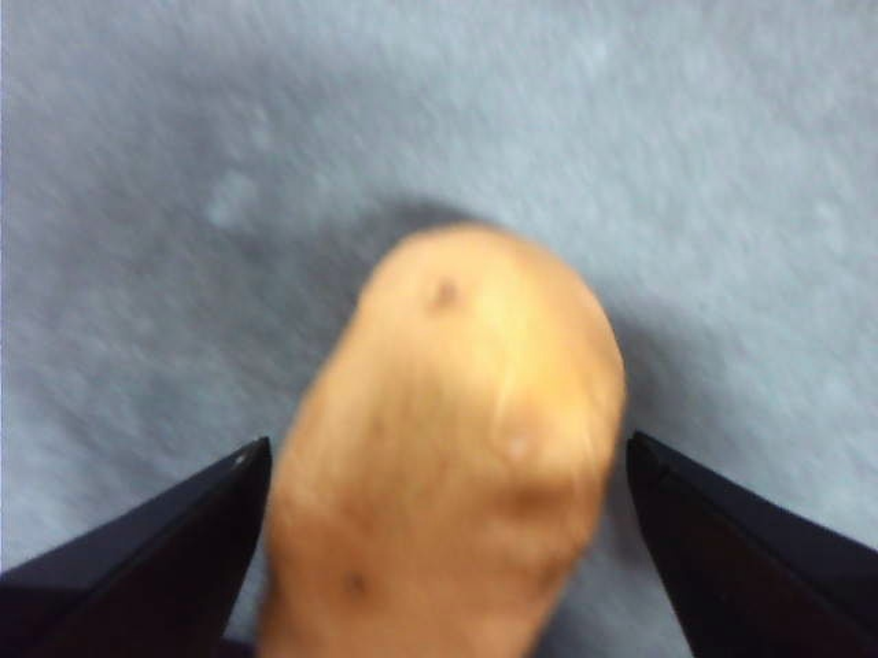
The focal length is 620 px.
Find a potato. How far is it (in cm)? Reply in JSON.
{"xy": [441, 480], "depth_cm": 9.9}
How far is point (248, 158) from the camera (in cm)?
16.5
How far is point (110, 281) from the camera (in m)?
0.173
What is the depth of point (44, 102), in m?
0.178
